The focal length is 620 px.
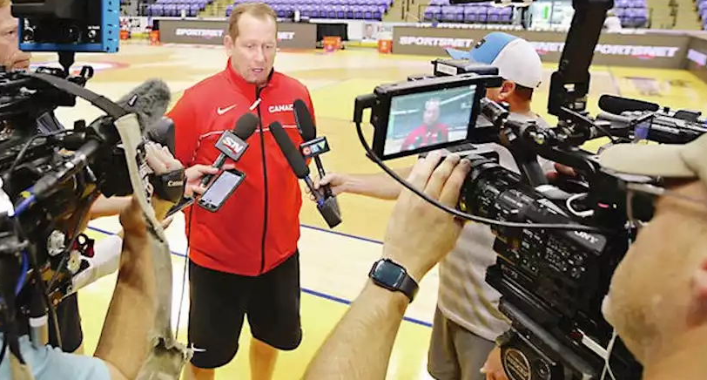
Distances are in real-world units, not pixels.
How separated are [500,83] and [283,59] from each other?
11986 millimetres

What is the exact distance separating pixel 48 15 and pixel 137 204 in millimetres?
587

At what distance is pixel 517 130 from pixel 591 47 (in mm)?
498

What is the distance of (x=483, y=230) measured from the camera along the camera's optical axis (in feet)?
6.34

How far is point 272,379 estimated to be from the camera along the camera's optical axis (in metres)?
2.88

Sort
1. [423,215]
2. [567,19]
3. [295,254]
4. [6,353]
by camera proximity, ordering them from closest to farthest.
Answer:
[6,353] → [423,215] → [295,254] → [567,19]

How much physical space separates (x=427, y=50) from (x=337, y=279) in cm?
1108

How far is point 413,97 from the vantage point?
4.35 ft

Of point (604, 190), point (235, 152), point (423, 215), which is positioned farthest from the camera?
point (235, 152)

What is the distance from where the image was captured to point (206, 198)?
75.6 inches

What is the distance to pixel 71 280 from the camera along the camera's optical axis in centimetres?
120

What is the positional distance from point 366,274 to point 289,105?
1.70 meters

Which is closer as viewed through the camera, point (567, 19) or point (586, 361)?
point (586, 361)

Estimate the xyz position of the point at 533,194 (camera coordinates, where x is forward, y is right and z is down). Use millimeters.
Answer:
(1183, 326, 10)

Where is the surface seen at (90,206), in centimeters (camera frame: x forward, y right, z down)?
(113, -50, 3)

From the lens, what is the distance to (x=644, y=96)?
9088 millimetres

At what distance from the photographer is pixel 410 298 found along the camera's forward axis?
110 centimetres

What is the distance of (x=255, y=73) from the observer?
89.9 inches

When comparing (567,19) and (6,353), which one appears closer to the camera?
(6,353)

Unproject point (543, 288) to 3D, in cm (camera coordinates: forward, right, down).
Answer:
(115, 33, 18)

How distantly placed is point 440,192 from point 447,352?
1.16 m

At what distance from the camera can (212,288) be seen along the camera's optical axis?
224cm
